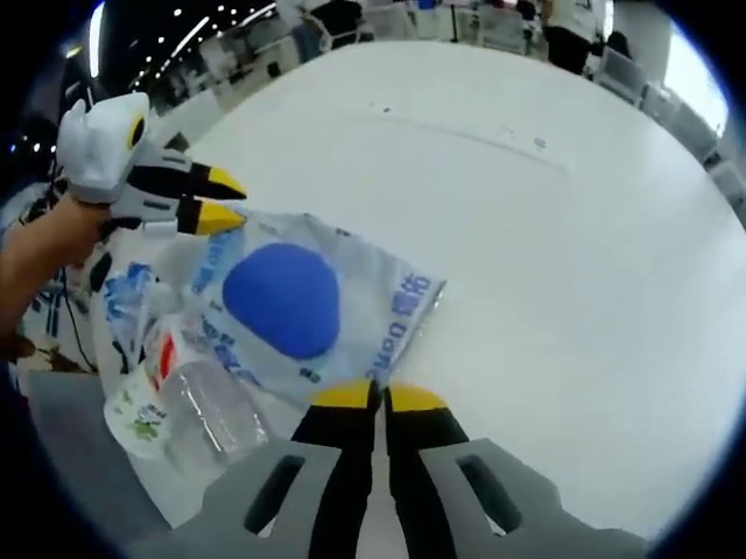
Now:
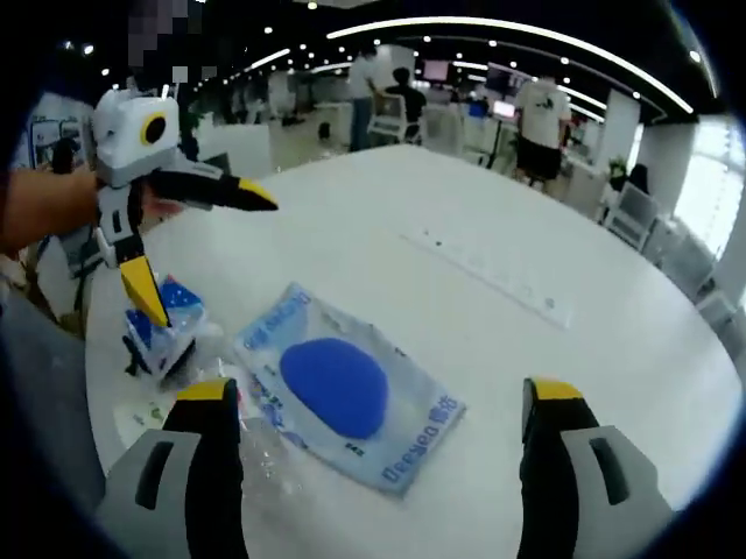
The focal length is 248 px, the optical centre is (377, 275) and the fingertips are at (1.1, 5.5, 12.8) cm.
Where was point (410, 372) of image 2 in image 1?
[361, 254]
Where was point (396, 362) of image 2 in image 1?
[342, 247]
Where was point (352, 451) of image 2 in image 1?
[307, 378]
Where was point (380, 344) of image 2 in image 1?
[319, 231]
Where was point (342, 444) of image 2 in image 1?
[296, 371]
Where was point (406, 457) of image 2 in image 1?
[370, 374]
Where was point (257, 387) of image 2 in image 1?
[205, 329]
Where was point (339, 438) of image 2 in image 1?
[294, 364]
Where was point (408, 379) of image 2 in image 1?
[360, 264]
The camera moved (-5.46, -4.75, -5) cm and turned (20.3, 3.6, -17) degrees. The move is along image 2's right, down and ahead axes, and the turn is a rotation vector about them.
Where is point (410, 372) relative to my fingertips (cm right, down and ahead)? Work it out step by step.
In image 1: (361, 254)
Lens distortion: small
Without the rotation = (361, 254) rotated by (-20.3, -3.6, 17) degrees = (338, 336)
Disparity in x = 338 - 410 = -72 px
Pixels from centre = 338 - 377 = -39 px
Depth = (focal length × move right - pixels from centre × move ahead) / disparity = (248 × (-5.46) - (-39) × (-5)) / (-72) = (-1354.08 - 195) / (-72) = -1549.08 / (-72) = 21.5 cm
Right of the camera ≈ 3.1 cm
Down from the camera ≈ 8.9 cm
Offset = (right, down, depth) - fingertips = (3.1, 8.9, 21.5) - (1.1, 5.5, 12.8) = (2.0, 3.4, 8.7) cm
Between the fingers? no
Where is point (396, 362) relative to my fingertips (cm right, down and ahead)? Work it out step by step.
In image 1: (342, 247)
Lens distortion: small
Without the rotation = (342, 247) rotated by (-20.3, -3.6, 17) degrees = (322, 323)
Disparity in x = 322 - 396 = -74 px
Pixels from centre = 322 - 377 = -55 px
Depth = (focal length × move right - pixels from centre × move ahead) / disparity = (248 × (-5.46) - (-55) × (-5)) / (-74) = (-1354.08 - 275) / (-74) = -1629.08 / (-74) = 22.0 cm
Right of the camera ≈ 1.8 cm
Down from the camera ≈ 8.1 cm
Offset = (right, down, depth) - fingertips = (1.8, 8.1, 22.0) - (1.1, 5.5, 12.8) = (0.7, 2.6, 9.2) cm
Between the fingers? no
